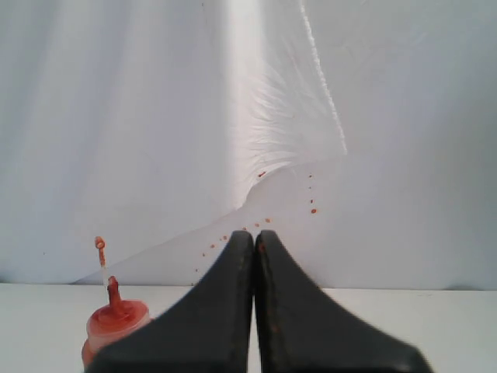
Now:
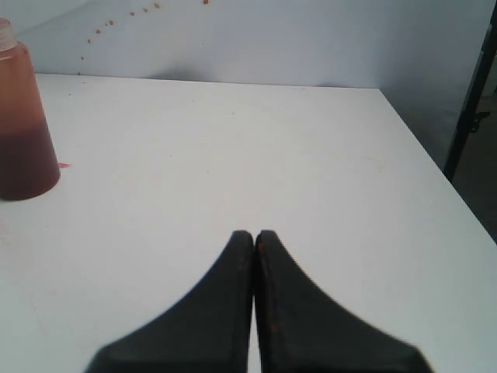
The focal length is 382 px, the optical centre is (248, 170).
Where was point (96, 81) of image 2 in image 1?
hidden
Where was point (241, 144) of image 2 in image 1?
out of view
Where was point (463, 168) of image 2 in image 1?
out of view
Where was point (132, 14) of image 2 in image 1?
[244, 228]
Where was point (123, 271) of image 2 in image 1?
out of view
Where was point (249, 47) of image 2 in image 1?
[363, 251]
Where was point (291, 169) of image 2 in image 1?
out of view
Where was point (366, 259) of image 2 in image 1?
out of view
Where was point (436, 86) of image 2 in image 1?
out of view
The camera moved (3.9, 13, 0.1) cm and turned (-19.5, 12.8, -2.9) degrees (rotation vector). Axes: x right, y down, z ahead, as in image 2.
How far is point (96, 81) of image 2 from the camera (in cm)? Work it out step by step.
Same point in image 1: hidden, so can't triangulate
Depth by eye ≈ 68.4 cm
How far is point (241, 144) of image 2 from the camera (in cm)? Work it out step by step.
Same point in image 1: out of view, so can't triangulate
Depth by eye ≈ 52.6 cm
